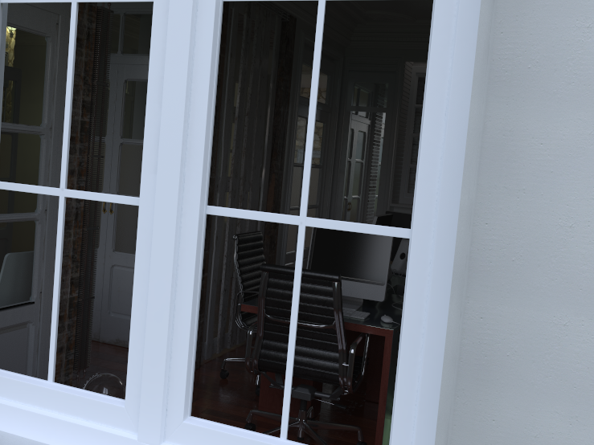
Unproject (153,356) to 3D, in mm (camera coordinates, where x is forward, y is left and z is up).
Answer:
(1882, 380, -355)

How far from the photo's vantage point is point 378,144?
9.12 metres

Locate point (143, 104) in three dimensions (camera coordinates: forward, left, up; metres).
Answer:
(5.36, 1.17, 0.90)

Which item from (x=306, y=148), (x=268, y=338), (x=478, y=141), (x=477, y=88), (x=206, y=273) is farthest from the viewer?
(x=206, y=273)

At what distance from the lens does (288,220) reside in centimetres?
177

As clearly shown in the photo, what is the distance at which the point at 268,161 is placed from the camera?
602 cm

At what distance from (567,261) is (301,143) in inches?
205

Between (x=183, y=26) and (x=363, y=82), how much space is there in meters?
5.78

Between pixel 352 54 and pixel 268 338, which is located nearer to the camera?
pixel 268 338

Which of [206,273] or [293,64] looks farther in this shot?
[293,64]

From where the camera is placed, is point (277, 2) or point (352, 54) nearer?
point (277, 2)

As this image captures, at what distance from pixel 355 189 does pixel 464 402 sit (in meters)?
6.96

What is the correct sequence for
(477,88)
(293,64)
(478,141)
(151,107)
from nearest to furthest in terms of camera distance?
(477,88) → (478,141) → (151,107) → (293,64)

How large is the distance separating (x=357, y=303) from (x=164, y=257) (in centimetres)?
251

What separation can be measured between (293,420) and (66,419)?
2048 millimetres

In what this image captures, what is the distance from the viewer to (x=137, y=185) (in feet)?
17.8

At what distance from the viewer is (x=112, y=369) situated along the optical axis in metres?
4.93

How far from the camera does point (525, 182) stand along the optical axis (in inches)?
65.3

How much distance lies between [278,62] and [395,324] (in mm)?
2978

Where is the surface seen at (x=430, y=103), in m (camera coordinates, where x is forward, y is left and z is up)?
(1.61, -0.30, 0.27)

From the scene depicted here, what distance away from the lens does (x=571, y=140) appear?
1.62 m

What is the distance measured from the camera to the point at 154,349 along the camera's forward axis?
6.16 feet

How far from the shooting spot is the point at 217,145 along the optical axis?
502 cm
